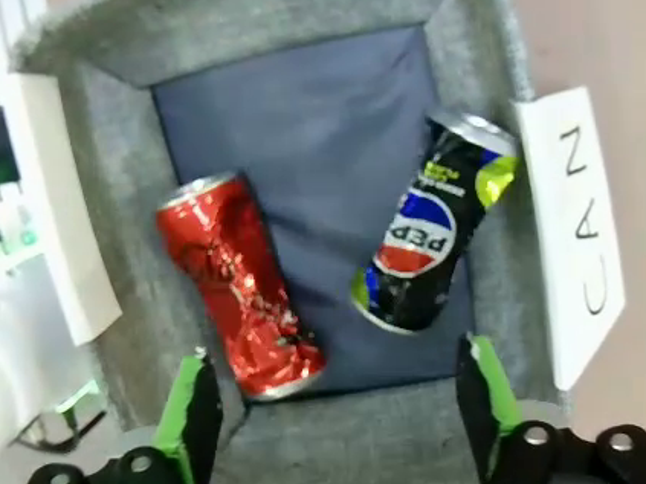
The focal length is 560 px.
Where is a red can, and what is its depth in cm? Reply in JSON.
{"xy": [211, 223], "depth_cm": 28.3}
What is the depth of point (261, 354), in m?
0.309
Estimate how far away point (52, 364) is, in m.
0.413
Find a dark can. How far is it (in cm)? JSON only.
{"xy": [400, 290], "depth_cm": 29.3}
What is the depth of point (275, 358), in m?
0.310
